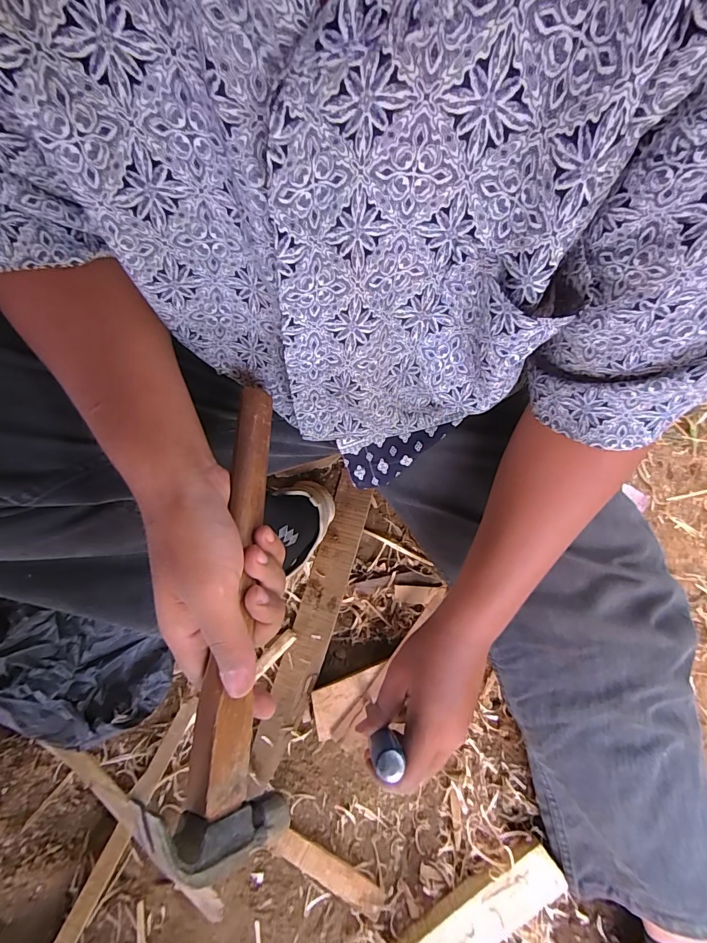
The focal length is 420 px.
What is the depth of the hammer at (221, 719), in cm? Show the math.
Edges: (270, 398), (153, 863)
Real size parallel to the image plane ≈ 29.5 cm
Size in the image = √((270 - 153)² + (863 - 398)²) = 479 px
Distance = focal length · real size / size in the image = 420 · 29.5 / 479 = 25.9 cm
